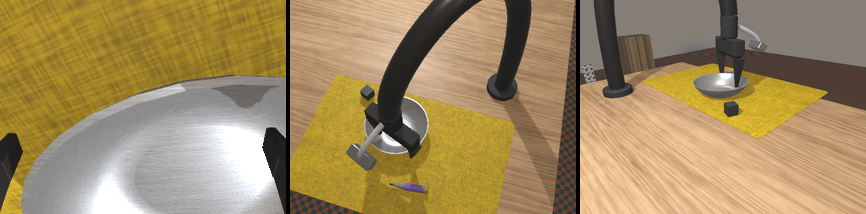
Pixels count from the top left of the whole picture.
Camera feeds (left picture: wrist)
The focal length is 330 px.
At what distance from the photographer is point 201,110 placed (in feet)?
0.470

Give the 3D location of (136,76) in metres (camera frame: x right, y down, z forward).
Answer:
(-0.003, -0.013, 0.139)

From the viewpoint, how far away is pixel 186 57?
0.437 feet

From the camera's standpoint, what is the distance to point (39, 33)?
0.419 feet

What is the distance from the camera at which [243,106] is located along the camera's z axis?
0.453 feet

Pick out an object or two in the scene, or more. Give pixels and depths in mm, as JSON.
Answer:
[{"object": "bowl", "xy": [194, 184], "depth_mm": 175}]

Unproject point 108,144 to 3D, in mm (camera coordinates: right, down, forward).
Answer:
(-15, 17, 149)

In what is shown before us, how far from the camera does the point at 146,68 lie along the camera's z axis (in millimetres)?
137

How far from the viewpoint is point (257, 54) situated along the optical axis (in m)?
0.131

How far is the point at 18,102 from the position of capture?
149 millimetres

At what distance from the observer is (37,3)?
120 mm
